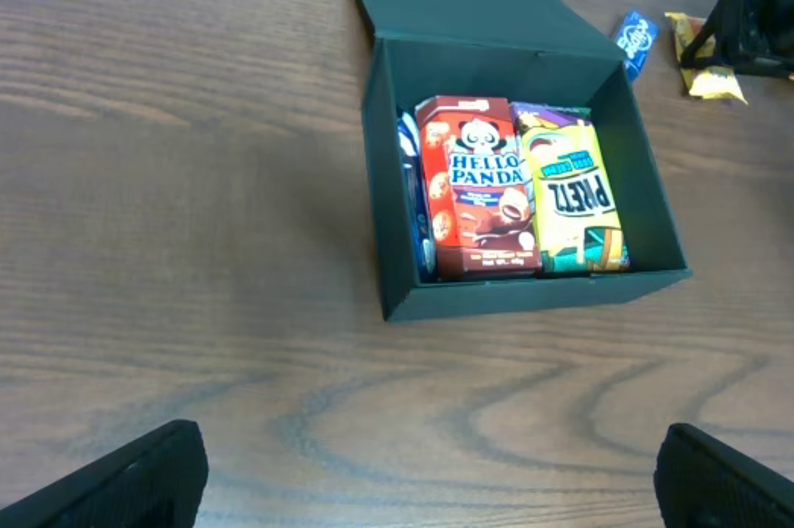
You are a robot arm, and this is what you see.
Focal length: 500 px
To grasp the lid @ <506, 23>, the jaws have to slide right.
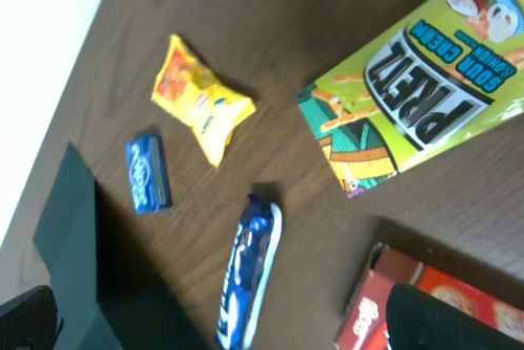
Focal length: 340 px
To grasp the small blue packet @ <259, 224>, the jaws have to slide right.
